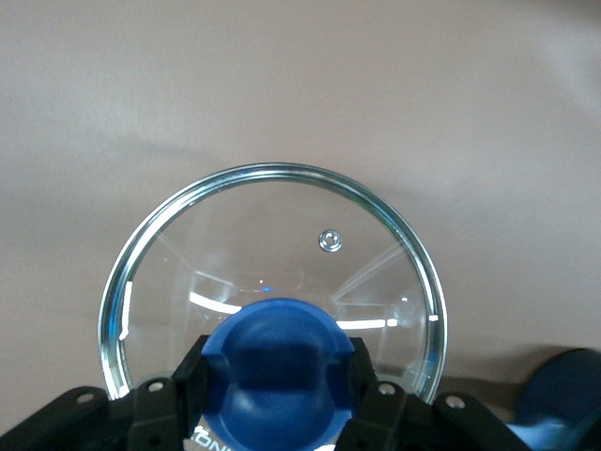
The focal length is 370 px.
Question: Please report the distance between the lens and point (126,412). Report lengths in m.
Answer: It's about 0.107 m away.

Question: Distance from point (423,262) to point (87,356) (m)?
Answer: About 0.353 m, straight-line.

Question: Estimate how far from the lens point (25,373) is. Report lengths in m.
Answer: Close to 0.363 m.

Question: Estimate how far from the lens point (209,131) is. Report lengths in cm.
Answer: 33.9 cm or so.

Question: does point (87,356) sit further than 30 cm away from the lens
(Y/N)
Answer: Y.

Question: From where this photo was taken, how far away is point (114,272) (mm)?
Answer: It's 173 mm away.

